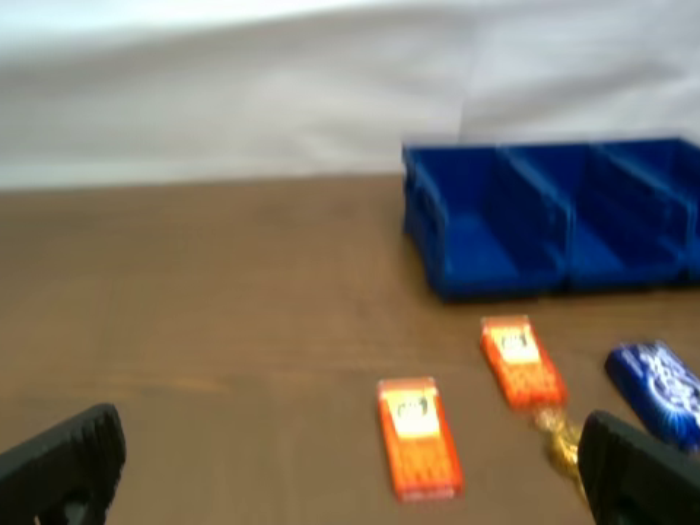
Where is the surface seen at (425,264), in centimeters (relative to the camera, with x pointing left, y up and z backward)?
(-7.0, -0.2, -44.1)

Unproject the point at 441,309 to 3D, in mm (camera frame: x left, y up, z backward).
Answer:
(-74, -39, -387)

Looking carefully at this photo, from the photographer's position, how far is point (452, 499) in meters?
0.25

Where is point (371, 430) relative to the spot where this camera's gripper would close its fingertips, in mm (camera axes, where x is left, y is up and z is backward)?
(-14, -67, -192)

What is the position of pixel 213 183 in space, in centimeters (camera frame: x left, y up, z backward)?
(17.2, 10.0, -59.2)

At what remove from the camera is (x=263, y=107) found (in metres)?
0.56

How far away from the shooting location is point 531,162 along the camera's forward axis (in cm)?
48.8

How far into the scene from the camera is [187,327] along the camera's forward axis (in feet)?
1.20

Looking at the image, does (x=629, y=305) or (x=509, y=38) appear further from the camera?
(x=509, y=38)

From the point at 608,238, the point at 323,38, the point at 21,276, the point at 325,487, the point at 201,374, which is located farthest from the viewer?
the point at 323,38

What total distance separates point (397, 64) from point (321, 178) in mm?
162

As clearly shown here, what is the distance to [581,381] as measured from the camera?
0.32 meters

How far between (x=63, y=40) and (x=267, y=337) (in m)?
0.41

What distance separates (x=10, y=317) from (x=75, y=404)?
12.8 cm

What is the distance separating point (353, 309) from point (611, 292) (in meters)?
0.22

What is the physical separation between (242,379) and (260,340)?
0.04 meters

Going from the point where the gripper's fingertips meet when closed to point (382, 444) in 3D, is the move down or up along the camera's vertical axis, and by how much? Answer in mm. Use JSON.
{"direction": "down", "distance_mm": 72}

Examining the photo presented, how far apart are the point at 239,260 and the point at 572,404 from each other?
0.30 m

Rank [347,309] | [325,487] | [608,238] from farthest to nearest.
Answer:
[608,238]
[347,309]
[325,487]

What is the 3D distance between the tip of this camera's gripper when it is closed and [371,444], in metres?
0.20

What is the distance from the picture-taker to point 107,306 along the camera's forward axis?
0.39m

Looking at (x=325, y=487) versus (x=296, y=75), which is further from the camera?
(x=296, y=75)

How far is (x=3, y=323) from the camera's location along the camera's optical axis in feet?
1.21

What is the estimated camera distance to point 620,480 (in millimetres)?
78

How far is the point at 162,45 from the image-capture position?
51.3 centimetres

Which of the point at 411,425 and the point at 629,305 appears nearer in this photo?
the point at 411,425

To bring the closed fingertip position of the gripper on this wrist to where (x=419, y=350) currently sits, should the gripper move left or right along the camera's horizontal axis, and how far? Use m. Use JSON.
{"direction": "right", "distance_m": 0.052}
